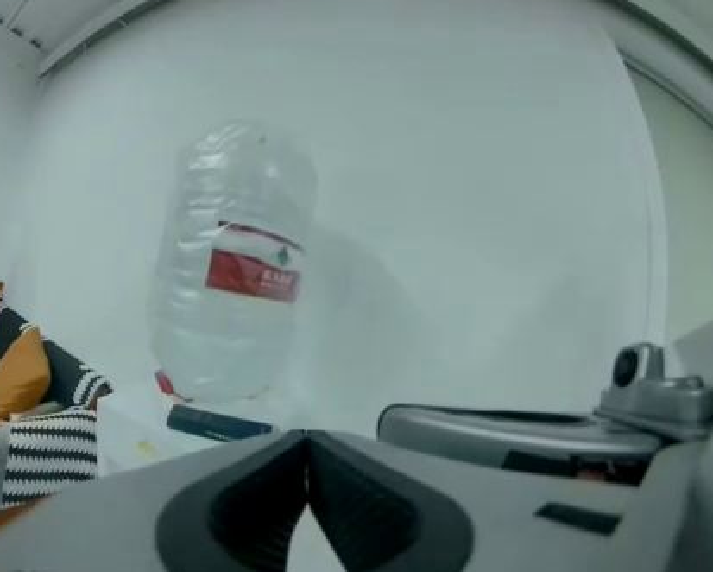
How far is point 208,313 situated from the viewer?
1.094ft

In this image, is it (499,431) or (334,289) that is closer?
(499,431)

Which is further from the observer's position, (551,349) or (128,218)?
(128,218)

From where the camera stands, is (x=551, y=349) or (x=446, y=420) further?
(x=551, y=349)

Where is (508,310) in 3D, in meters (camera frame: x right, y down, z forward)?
(0.355, 0.052, 0.581)

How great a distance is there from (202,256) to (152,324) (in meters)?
0.156

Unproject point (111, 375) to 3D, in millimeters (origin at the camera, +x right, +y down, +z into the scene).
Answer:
(-843, 309, 633)

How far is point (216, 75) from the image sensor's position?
752 mm

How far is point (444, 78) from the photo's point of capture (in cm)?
65.7

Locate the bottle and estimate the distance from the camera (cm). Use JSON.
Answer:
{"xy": [232, 268], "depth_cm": 34.1}

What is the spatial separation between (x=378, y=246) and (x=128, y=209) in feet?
2.932

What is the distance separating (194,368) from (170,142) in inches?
34.45

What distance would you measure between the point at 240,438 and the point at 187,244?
0.298 meters

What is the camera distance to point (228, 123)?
0.354 m

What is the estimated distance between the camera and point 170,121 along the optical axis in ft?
2.457

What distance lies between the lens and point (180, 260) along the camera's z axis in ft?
1.080

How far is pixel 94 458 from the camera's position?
1.474 ft

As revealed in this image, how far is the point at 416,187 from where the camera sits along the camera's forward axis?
62.5 cm
